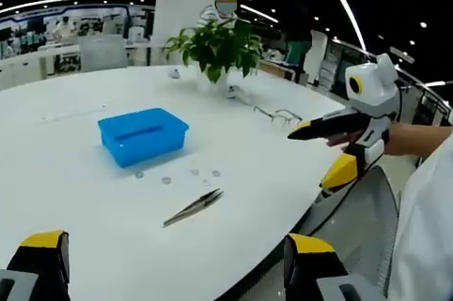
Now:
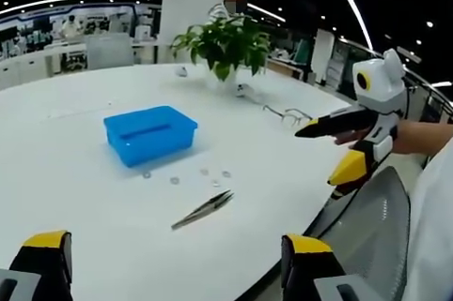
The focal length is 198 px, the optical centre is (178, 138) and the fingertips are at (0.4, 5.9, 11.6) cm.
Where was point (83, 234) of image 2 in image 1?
[79, 233]
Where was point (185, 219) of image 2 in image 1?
[176, 216]
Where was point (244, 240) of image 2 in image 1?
[233, 237]
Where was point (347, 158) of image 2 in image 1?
[339, 162]
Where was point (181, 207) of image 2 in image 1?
[172, 206]
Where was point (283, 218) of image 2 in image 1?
[272, 217]
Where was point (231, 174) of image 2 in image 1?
[221, 173]
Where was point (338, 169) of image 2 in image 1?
[330, 172]
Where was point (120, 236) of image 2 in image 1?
[114, 234]
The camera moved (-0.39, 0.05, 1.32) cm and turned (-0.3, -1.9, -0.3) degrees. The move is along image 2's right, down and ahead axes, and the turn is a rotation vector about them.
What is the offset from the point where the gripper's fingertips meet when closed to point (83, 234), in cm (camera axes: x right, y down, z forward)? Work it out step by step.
Match in image 1: (79, 233)
Lens distortion: too large to triangulate
Estimated depth ≈ 22.4 cm
Right of the camera ≈ -13.0 cm
Down from the camera ≈ 13.1 cm
Offset = (right, down, depth) − fingertips = (-13.0, 13.1, 22.4) − (0.4, 5.9, 11.6) = (-13.4, 7.2, 10.8) cm
If I closed now, would that point be between the fingertips? no
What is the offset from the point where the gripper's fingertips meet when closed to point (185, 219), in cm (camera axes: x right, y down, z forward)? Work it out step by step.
Match in image 1: (176, 216)
Lens distortion: small
Without the rotation = (176, 216) rotated by (0.3, 1.9, 0.3) degrees = (182, 215)
Parallax in y = 215 − 219 = -4 px, too small to triangulate
Estimated depth ≈ 27.0 cm
Right of the camera ≈ 1.0 cm
Down from the camera ≈ 11.6 cm
Offset = (right, down, depth) − fingertips = (1.0, 11.6, 27.0) − (0.4, 5.9, 11.6) = (0.6, 5.7, 15.4) cm
If I closed now, would that point be between the fingertips? no
